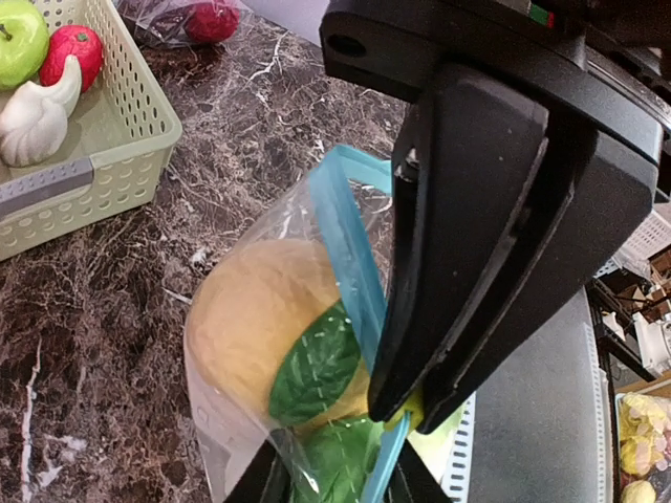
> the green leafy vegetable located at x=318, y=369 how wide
18 mm
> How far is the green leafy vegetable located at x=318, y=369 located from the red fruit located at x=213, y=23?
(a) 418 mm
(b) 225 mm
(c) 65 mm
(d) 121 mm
a
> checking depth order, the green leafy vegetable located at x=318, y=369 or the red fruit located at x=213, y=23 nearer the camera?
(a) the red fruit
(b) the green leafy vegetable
b
